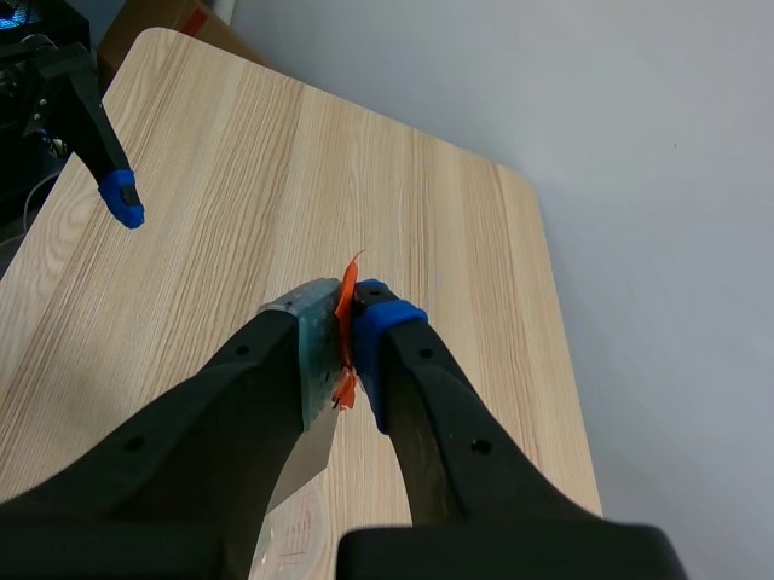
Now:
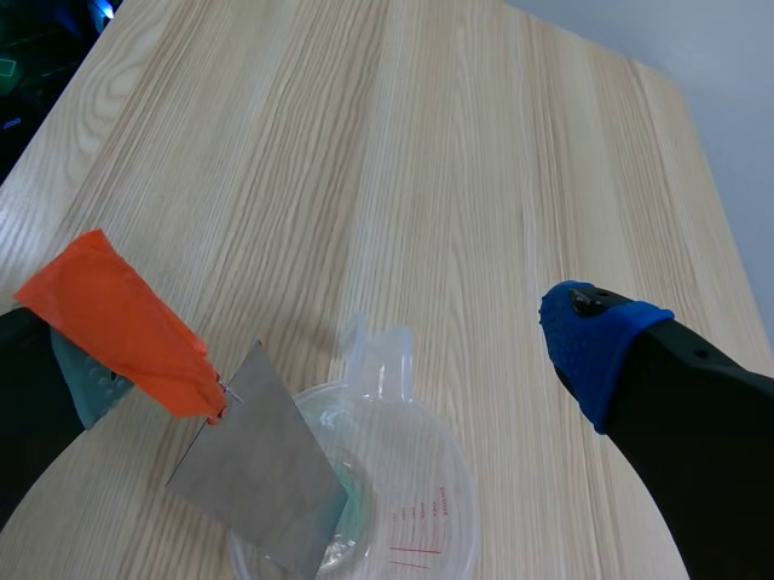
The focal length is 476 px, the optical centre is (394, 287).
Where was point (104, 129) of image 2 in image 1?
[67, 252]
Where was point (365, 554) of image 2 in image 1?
[262, 562]
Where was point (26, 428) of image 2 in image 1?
on the gripper
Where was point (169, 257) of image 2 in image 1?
[120, 353]
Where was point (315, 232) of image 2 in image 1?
[231, 326]
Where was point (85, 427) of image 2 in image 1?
on the gripper
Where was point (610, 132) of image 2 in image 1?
[470, 227]
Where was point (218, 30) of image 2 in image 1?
[156, 161]
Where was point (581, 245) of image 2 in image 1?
[438, 324]
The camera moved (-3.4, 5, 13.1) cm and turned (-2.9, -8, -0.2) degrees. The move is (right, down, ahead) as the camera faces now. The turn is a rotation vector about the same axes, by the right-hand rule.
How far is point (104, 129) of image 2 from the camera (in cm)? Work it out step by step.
Same point in image 1: (67, 252)
Lens distortion: small
Without the rotation = (67, 252) rotated by (2.9, 8, 0.2) degrees = (156, 230)
Disparity in y = 230 − 129 = 101 px
Pixels from centre = 230 − 287 = -57 px
Depth = (focal length × move down − pixels from centre × move ahead) ÷ disparity = (476 × 5 − (-57) × 13.1) ÷ 101 = (2380 − (-746.7)) ÷ 101 = 3126.7 ÷ 101 = 31.0 cm
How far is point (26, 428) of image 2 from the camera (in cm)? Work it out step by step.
Same point in image 1: it moves with the camera, so can't triangulate
Depth by eye ≈ 8.1 cm
